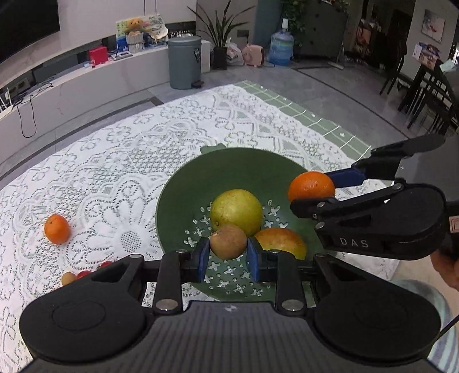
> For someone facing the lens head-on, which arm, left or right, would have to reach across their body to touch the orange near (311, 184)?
Right.
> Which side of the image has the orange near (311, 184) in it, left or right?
Right.
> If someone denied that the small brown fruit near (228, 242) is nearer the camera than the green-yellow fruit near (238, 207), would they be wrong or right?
Wrong.
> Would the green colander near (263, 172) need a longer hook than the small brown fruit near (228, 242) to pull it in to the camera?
Yes.
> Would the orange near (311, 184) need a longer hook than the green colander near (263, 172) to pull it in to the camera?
No.
